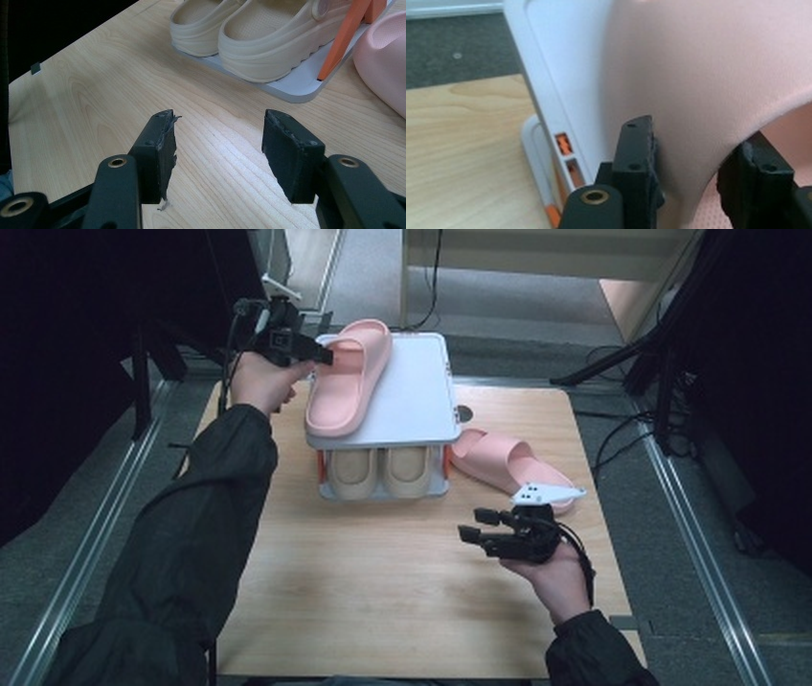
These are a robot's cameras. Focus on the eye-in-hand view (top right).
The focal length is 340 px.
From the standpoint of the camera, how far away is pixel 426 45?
107.8 centimetres

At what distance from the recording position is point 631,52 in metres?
0.144

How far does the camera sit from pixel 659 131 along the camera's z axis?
106 mm

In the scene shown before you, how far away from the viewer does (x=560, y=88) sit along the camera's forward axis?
0.155 m

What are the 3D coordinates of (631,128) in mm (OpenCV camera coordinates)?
(7, 4, 100)

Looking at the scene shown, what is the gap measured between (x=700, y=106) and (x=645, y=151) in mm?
23

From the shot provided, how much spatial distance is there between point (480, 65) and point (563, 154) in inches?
40.08

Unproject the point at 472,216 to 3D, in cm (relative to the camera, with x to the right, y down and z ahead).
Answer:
(-11.0, 8.4, 28.4)

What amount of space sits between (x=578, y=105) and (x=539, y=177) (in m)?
0.162

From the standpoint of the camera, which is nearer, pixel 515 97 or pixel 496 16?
pixel 515 97

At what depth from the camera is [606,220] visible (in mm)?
65

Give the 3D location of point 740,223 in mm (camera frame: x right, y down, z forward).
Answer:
(33, 27, 78)

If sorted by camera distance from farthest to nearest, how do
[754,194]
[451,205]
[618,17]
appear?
[451,205] > [618,17] > [754,194]

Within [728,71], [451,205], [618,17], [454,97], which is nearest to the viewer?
[728,71]

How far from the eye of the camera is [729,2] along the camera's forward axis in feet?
0.383

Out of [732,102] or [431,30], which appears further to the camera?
[431,30]

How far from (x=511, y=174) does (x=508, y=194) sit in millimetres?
18

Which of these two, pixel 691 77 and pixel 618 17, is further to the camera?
pixel 618 17

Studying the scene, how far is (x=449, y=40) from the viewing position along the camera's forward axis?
109.8 centimetres

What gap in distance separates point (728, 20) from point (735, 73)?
0.83 inches

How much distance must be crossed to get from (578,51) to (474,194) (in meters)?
0.185

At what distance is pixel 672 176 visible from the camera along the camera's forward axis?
9.6 centimetres

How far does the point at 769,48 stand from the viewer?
0.323ft
